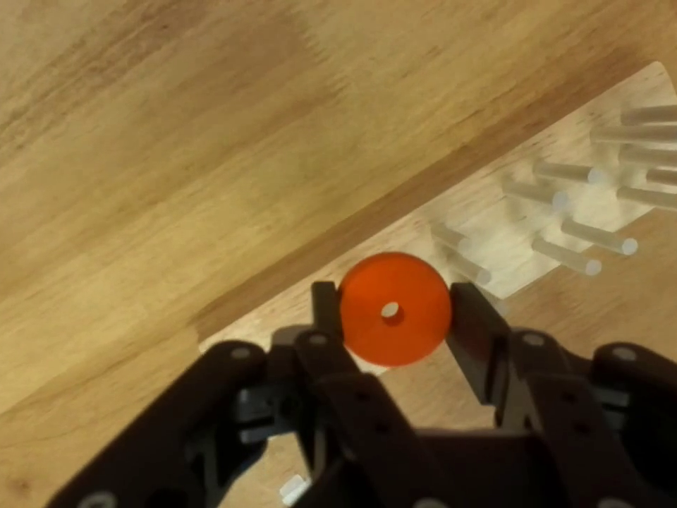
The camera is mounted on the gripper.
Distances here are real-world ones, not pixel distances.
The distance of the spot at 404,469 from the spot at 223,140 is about 15.5 centimetres.
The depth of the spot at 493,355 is 13.6 centimetres.
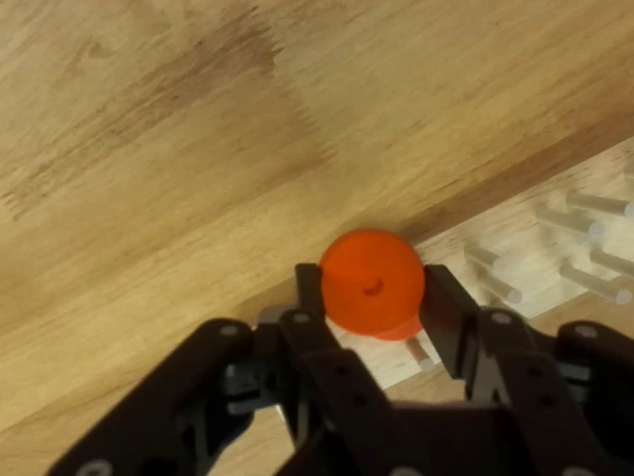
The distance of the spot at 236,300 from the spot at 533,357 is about 14.1 centimetres.
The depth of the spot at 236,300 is 21.9 centimetres.
